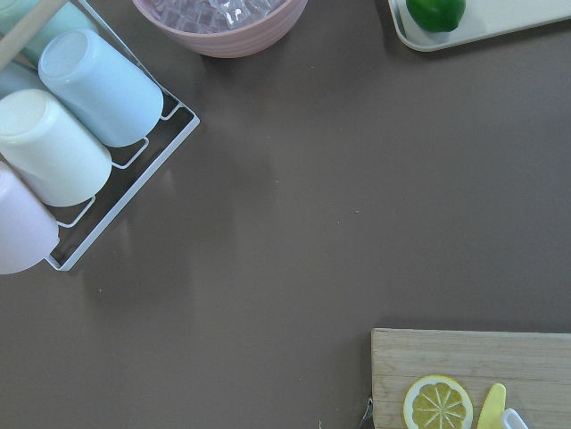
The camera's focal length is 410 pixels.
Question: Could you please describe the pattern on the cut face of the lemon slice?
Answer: It has segments radiating out from the centre, like the spokes of a wheel.

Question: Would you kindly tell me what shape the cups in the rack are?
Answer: The cups are roughly cylindrical.

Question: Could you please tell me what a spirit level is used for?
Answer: A spirit level is used to check whether a surface is perfectly horizontal or vertical.

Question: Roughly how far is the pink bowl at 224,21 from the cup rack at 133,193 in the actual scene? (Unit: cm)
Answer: Straight line: 20.7 cm.

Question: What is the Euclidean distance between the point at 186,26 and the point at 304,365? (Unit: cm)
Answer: About 35.6 cm, straight-line.

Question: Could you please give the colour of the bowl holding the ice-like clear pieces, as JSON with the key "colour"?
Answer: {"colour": "pink"}

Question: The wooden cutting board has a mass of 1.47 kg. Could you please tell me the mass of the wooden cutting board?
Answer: The wooden cutting board has a mass of 1.47 kg.

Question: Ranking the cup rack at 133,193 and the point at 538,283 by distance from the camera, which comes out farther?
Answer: The cup rack at 133,193 is further.

